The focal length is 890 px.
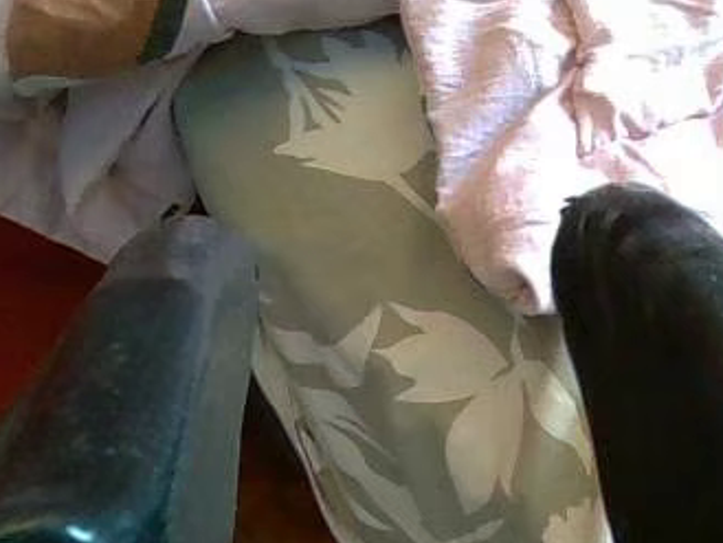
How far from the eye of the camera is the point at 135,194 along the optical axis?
0.398 metres

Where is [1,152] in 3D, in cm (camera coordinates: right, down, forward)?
(-16.3, -5.2, 40.9)

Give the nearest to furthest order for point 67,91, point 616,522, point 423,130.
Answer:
point 616,522 → point 423,130 → point 67,91

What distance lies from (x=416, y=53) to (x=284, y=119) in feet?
0.213

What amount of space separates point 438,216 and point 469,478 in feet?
0.281

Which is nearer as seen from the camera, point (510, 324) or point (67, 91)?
point (510, 324)

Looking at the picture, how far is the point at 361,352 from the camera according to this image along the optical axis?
31.0cm

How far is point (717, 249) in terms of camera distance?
0.076 m

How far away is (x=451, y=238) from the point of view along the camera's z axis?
10.58 inches

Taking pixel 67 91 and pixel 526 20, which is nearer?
pixel 526 20

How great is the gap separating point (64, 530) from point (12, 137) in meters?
0.371

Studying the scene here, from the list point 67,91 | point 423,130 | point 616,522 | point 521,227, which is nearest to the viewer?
point 616,522

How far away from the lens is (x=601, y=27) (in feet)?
0.892

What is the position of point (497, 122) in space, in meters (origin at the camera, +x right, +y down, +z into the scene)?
(0.041, -0.044, 0.268)

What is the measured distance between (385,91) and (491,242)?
0.261ft

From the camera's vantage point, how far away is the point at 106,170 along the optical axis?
384 mm

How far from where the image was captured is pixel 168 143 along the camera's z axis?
1.245 ft

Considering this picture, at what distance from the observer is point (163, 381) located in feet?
0.207

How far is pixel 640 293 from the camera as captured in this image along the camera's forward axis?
7.5cm

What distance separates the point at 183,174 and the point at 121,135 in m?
0.036

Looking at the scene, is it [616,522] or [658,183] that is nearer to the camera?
[616,522]

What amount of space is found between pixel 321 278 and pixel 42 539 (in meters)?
0.258

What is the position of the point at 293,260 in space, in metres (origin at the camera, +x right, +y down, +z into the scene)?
(-0.026, -0.003, 0.330)
